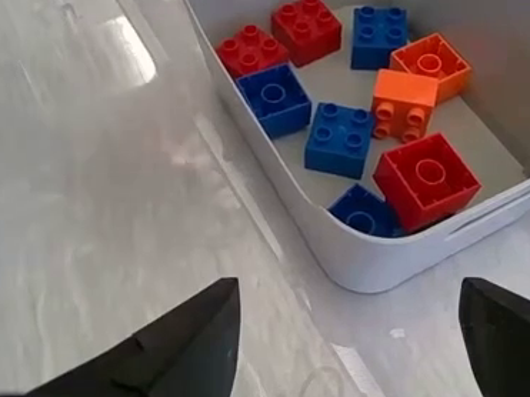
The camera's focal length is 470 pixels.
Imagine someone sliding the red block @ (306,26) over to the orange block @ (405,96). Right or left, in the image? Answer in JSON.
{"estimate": "right"}

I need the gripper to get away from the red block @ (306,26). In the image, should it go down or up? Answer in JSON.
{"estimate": "down"}

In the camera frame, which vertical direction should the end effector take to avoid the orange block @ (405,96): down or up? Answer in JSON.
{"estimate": "down"}

